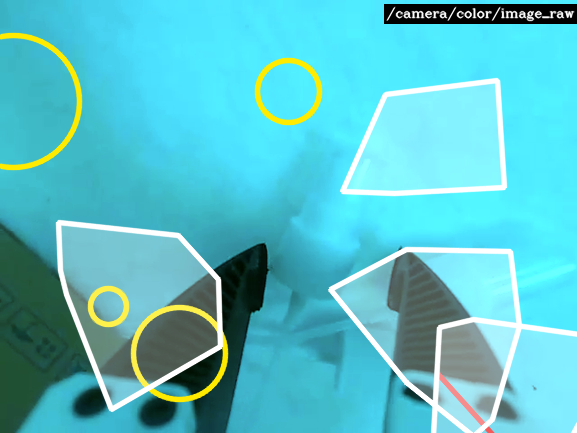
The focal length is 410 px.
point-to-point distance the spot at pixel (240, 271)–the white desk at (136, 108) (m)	0.067
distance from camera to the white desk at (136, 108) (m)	0.138
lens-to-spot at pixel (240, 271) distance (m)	0.124
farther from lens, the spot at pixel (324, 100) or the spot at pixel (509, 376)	spot at pixel (509, 376)
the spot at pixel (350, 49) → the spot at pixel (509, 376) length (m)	0.138
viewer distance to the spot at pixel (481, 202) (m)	0.139
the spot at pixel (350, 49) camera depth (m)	0.126
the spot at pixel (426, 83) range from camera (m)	0.128
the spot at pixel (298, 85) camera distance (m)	0.131
